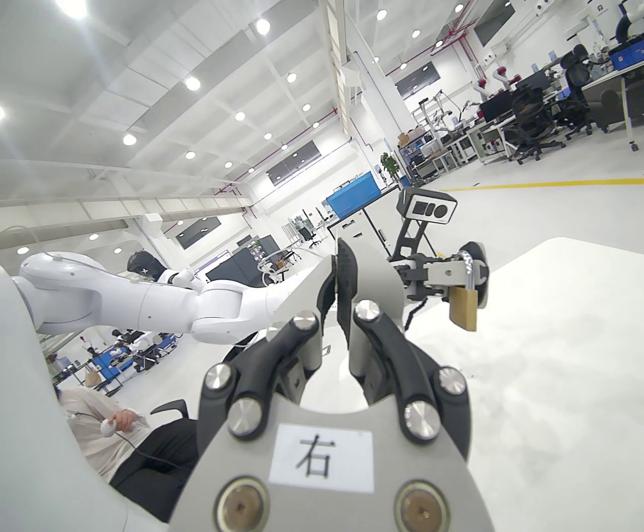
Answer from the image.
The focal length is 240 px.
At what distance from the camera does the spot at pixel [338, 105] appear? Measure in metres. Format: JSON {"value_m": 6.515}
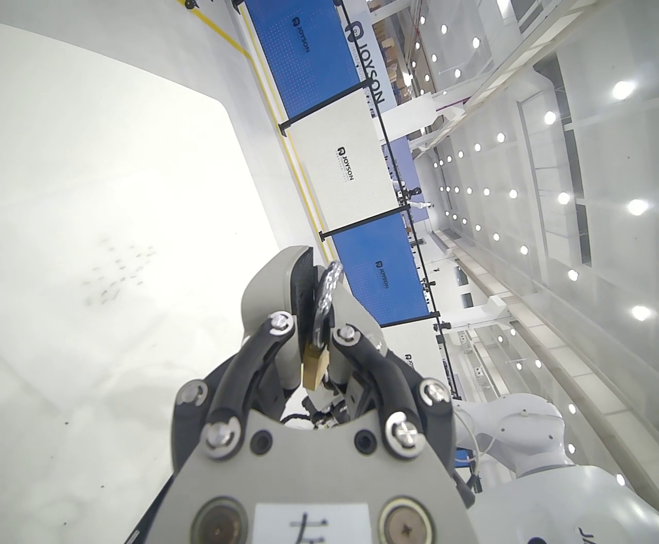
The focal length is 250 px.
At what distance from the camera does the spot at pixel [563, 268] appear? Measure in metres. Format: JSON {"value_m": 6.547}
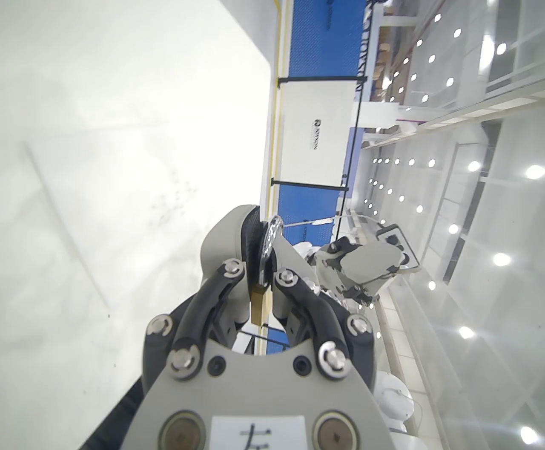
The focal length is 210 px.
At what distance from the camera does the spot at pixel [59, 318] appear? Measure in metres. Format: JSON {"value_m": 0.188}
